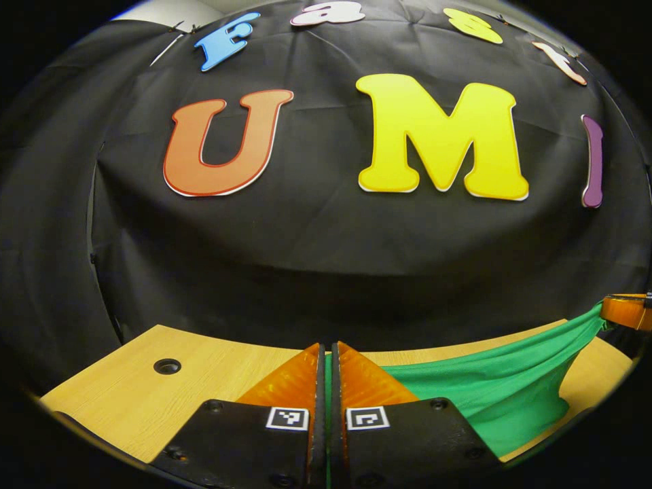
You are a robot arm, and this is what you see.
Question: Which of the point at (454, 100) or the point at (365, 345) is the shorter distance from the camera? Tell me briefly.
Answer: The point at (454, 100).

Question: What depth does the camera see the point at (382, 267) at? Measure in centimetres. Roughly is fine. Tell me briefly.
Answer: The camera is 37 cm from the point at (382, 267).

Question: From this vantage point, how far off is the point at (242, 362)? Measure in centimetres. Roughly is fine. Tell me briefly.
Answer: About 32 cm.

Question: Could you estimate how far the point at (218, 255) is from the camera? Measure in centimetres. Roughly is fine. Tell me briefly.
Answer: 42 cm from the camera.

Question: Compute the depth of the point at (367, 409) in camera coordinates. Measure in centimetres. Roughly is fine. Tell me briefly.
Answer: Roughly 6 cm from the viewpoint.

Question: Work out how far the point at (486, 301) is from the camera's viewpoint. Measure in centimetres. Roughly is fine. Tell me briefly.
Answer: About 35 cm from the camera.

